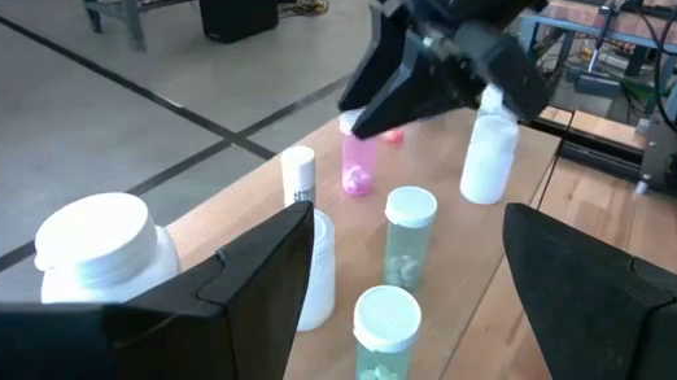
**Question:** From the camera's view, which side of the gripper is the wide white labelled jar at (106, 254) not on, left or right?
**Answer:** right

**Question:** To tow the plain white cylinder at (489, 154) further from the centre of the photo, which side of it should the rope be tied to, right or left?
**Answer:** right

**Question:** Suppose the picture is spun 180°: on which side of the wide white labelled jar does the plain white cylinder at (489, 154) land, left or right?
**Answer:** left

**Question:** Picture a shutter sliding up over the image from the bottom. Which gets covered first: the wide white labelled jar or the small pink bottle at (357, 161)?
**Answer:** the wide white labelled jar

